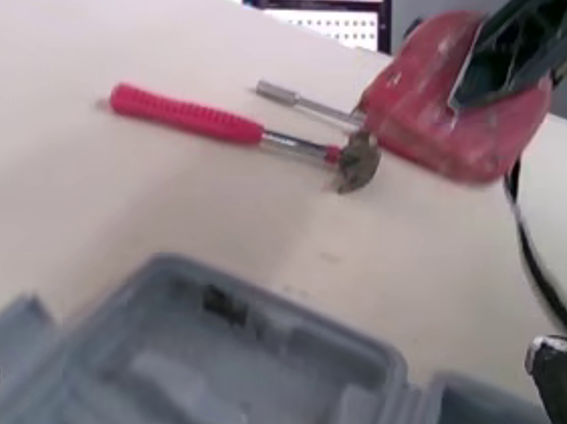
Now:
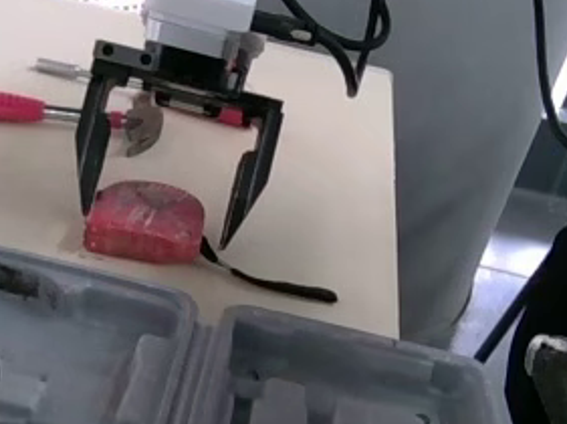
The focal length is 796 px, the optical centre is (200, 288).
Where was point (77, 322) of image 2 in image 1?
[282, 358]
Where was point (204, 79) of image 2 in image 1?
moved
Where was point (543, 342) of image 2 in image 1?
on the gripper
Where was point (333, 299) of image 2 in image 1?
hidden
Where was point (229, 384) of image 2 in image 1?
out of view
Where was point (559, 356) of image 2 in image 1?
on the gripper
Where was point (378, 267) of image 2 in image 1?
out of view
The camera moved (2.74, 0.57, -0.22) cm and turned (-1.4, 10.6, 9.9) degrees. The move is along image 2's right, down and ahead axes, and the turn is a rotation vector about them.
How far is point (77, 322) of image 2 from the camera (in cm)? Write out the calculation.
Same point in image 1: (282, 358)
Lens distortion: small
Without the rotation = (282, 358) rotated by (1.4, -10.6, -9.9) degrees = (144, 336)
Shift in x = 144 - 77 = 67 px
Pixels from centre = 144 - 200 = -56 px
Depth = (focal length * move right - pixels from centre * move ahead) / shift = (796 * 2.74 - (-56) * (-0.22)) / 67 = (2181.04 - 12.32) / 67 = 2168.72 / 67 = 32.4 cm
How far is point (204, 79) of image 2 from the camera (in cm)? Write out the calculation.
Same point in image 1: it moved, so can't triangulate
Depth by eye ≈ 37.8 cm
